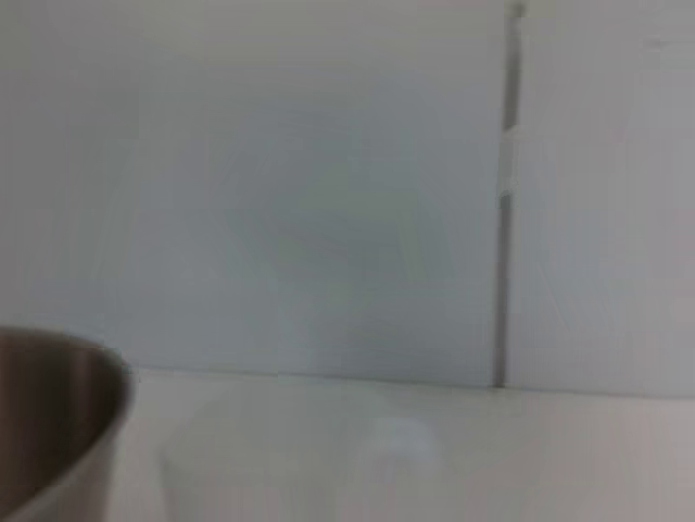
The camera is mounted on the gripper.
The camera sees the spot at pixel (369, 294) at a depth of 0.448 metres.
The spot at pixel (601, 63) sits 0.378 metres from the camera.
The actual distance between the spot at pixel (450, 17) and the spot at pixel (654, 309) is close to 0.216 metres.
From the lens, the spot at pixel (662, 99) is about 0.376 metres away.
The spot at pixel (450, 17) has a depth from the camera of 0.390 metres.
The spot at pixel (497, 78) lies at roughly 0.392 metres from the camera.
